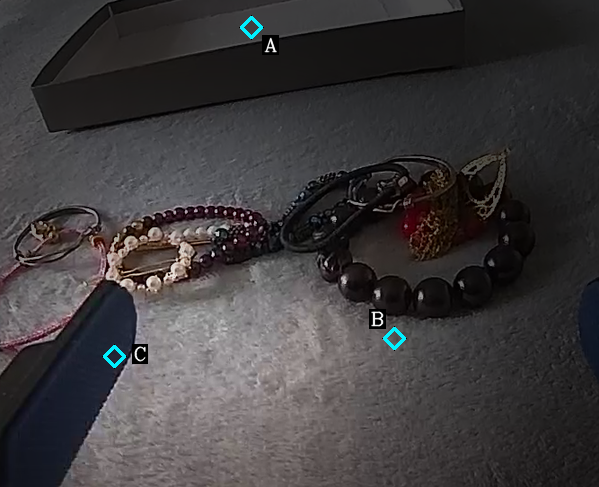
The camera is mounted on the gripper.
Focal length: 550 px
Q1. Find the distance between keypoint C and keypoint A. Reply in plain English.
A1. Around 38.9 centimeters.

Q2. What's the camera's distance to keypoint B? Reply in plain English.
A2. It's roughly 18.8 centimeters from the lens.

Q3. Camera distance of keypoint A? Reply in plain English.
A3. 44.0 centimeters or so.

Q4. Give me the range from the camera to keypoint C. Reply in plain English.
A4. 10.9 centimeters from the camera.

